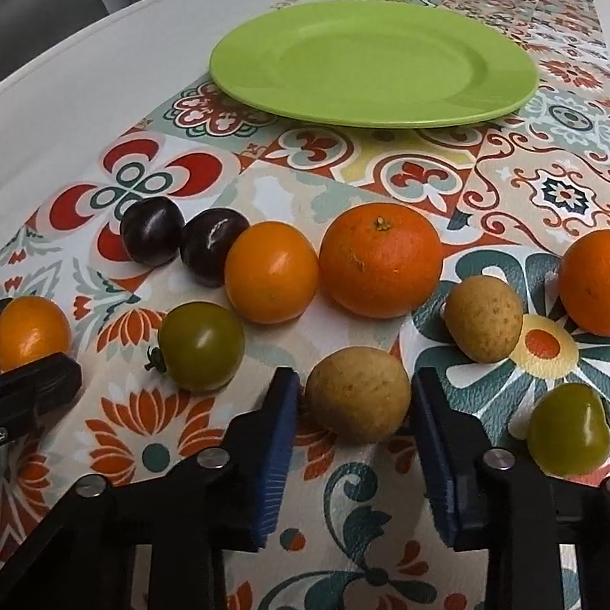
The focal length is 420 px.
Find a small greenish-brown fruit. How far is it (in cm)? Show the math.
Location: (358, 392)
Endpoints: (305, 394), (409, 394)
Apparent size = 409 - 305 = 104 px
Physical size: about 2.8 cm
Distance = focal length * physical size / apparent size = 420 * 2.8 / 104 = 11.3 cm
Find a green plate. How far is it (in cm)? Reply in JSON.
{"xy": [343, 63], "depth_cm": 26.3}
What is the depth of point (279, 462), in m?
0.087
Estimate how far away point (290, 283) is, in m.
0.128
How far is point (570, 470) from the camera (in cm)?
9.9
